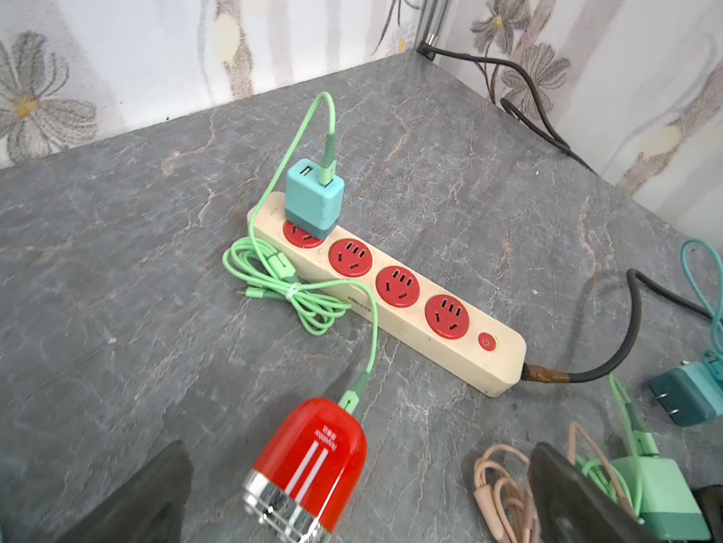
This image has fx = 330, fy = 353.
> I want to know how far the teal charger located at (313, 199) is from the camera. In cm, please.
24.4
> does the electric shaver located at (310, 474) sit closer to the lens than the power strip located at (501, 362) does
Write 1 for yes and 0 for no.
1
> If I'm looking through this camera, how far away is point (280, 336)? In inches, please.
9.9
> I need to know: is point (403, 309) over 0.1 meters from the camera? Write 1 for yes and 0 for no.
1
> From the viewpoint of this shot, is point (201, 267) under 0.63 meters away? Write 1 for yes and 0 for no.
1
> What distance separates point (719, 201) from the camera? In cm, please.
46.6
